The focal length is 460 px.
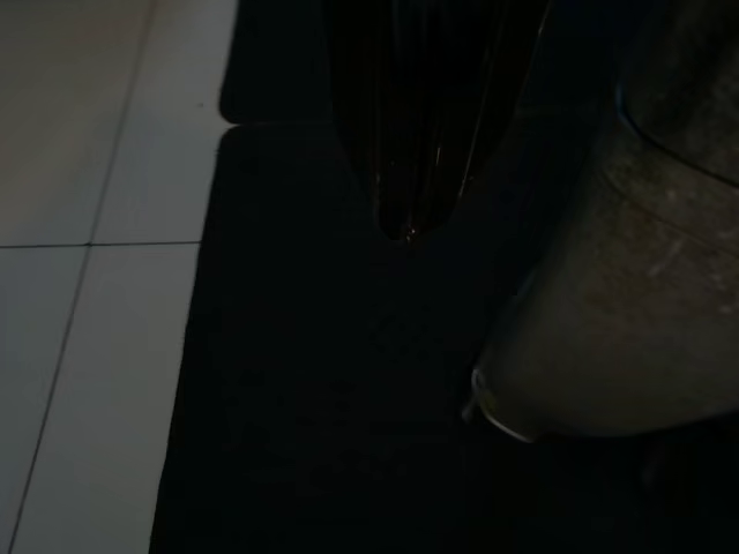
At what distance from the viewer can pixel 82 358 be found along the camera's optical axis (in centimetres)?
64.4

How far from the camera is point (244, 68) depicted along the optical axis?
0.774 meters

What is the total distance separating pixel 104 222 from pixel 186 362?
281 mm

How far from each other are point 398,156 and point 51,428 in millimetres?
734

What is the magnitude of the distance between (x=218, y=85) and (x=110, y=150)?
210 millimetres

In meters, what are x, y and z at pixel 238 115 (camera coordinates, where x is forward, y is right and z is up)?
(0.745, -0.214, 0.276)

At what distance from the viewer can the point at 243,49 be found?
31.13 inches

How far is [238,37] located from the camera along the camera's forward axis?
80.2cm

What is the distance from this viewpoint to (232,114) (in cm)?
74.9

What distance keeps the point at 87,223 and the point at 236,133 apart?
0.895 feet

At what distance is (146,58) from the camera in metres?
0.821

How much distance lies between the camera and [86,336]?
0.653 m

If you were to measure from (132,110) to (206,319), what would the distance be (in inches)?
17.13

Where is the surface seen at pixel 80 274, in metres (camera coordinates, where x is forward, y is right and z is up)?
(0.686, -0.437, 0.016)

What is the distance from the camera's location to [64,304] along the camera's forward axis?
67.5cm

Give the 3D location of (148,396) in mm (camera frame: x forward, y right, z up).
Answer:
(603, -293, -148)

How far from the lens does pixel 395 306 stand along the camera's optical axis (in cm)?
58.3

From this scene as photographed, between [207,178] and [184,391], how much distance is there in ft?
1.082
